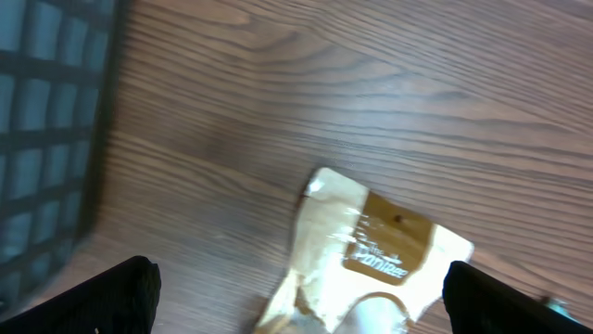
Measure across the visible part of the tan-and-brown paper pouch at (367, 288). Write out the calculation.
Real size ~ 12.9 cm
Opposite edges: (293, 251), (419, 314)
Size in the image = sqrt((419 - 293)**2 + (314 - 251)**2) = 141 px
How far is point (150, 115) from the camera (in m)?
0.247
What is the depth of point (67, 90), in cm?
17.0
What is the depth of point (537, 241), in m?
0.264
